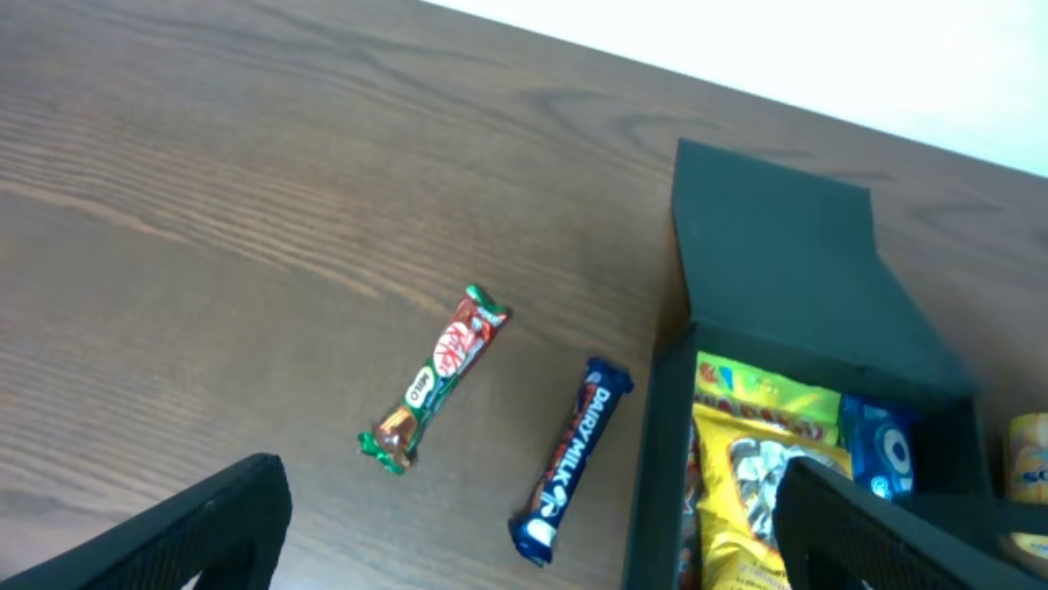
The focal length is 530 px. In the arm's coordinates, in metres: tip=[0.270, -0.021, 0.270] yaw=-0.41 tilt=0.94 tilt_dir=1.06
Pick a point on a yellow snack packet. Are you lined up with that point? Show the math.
Yellow snack packet: pixel (747, 449)
Going straight down, the gripper lands at: (463, 547)
Offset right in the picture ≈ 0.171 m
Offset up in the picture ≈ 0.056 m
Picture right, in the arm's axes = (cos(yaw), sin(yaw)) = (cos(-0.41), sin(-0.41)) = (0.917, -0.399)
Picture up, in the arm's axes = (-sin(yaw), cos(yaw)) = (0.399, 0.917)
Move = offset right × picture right + offset up × picture up = 0.171 × (0.917, -0.399) + 0.056 × (0.399, 0.917) = (0.179, -0.017) m
New position = tip + move = (0.270, -0.021) + (0.179, -0.017) = (0.449, -0.038) m
Length of the move = √(0.179² + (-0.017)²) = 0.180 m
Lined up (within 0.02 m)? 0.180 ≥ 0.02, so no
